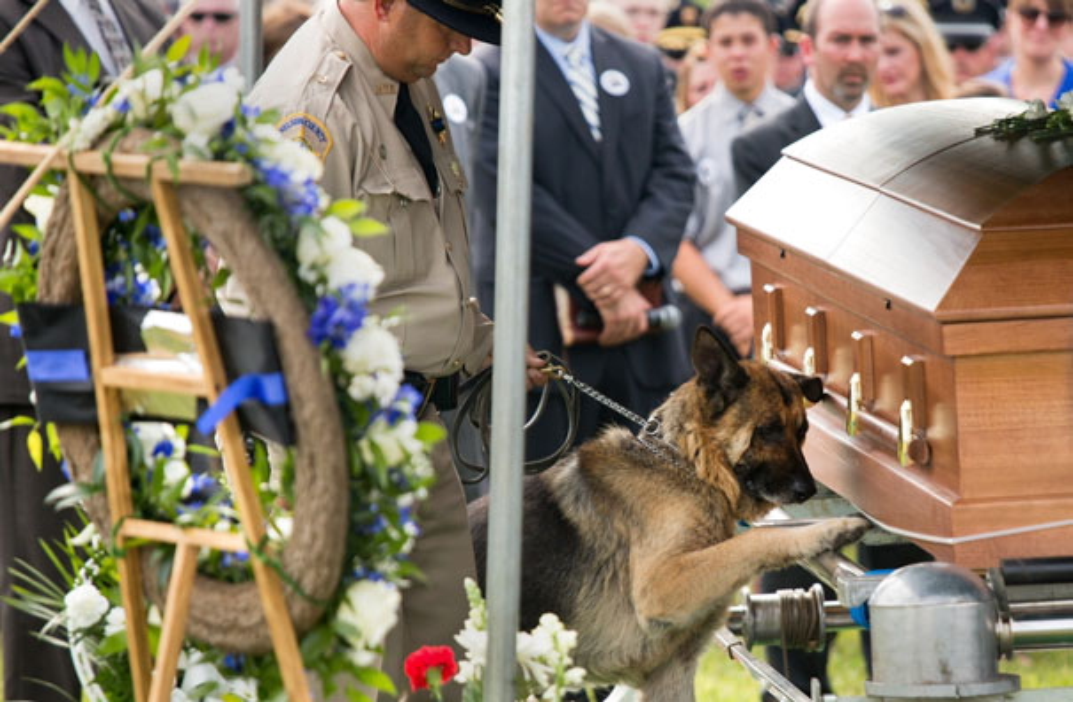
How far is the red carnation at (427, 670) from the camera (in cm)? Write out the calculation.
Endpoints: (435, 645), (435, 701)
Physical span ≈ 11.3 cm
Span in the image = 701 - 645 = 56 px
Focal length ≈ 3420 px
Depth = focal length * physical span / span in the image = 3420 * 11.3 / 56 = 690.1 cm
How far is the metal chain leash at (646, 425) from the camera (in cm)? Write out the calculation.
Endpoints: (546, 354), (684, 464)
Physical span ≈ 44.8 cm
Span in the image = sqrt((684 - 546)^2 + (464 - 354)^2) = 176 px
Depth = focal length * physical span / span in the image = 3420 * 44.8 / 176 = 870.5 cm
